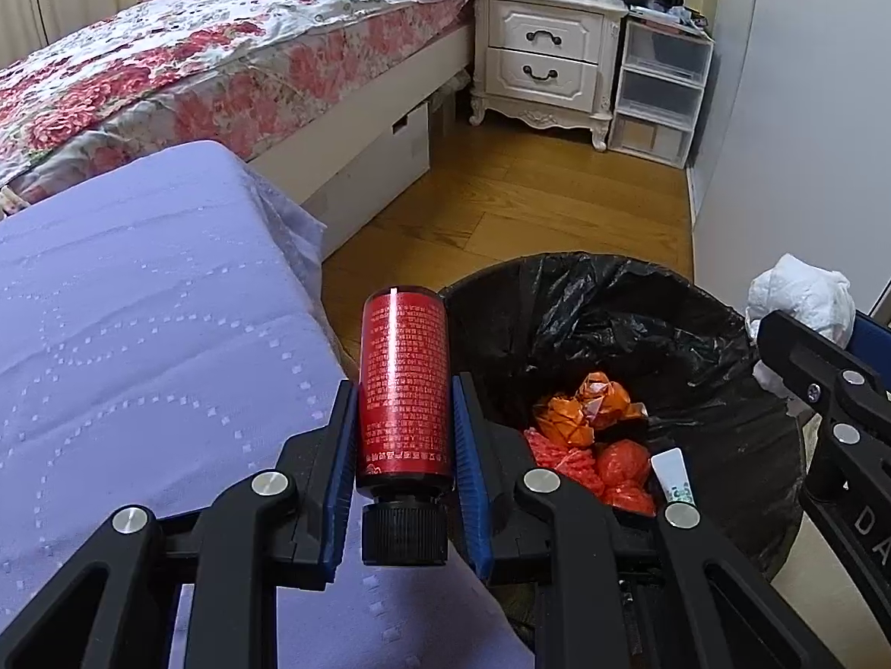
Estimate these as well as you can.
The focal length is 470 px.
Input: By the rule that equal-sized things look smaller with distance, which of two equal-sized objects at these positions would seem smallest, the red bottle at (404, 469) or the white tube?
Output: The white tube
Input: If a visual-servo error is the white tube's pixel position minus the black cap at (404, 534)'s, does the x part of that error point left or right?
Output: Right
Input: Filling the blank in 'the black cap at (404, 534) is to the ___ of the white tube', which word makes it false, left or right?
Output: Right
Input: Suppose a depth-based mist overlay is applied to the picture. Which of the red bottle at (404, 469) or the white tube would be hidden more by the mist?
Output: The white tube
